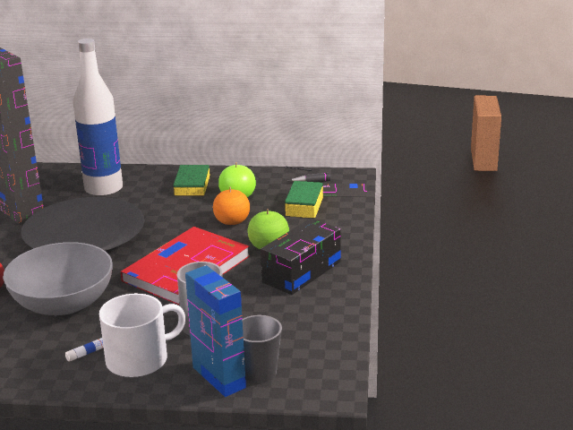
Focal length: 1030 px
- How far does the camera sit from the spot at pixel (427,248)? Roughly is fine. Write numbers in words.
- three hundred thirty centimetres
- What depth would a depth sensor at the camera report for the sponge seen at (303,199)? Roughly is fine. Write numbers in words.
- one hundred ninety-one centimetres
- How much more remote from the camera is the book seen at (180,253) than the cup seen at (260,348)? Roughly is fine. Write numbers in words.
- thirty-three centimetres
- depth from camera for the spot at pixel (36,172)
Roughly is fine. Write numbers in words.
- one hundred ninety centimetres
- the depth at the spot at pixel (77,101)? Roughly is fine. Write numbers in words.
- one hundred ninety-four centimetres
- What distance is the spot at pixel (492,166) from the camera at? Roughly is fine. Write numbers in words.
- three hundred seventy-seven centimetres
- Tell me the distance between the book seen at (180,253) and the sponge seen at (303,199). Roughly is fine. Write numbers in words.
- twenty-seven centimetres
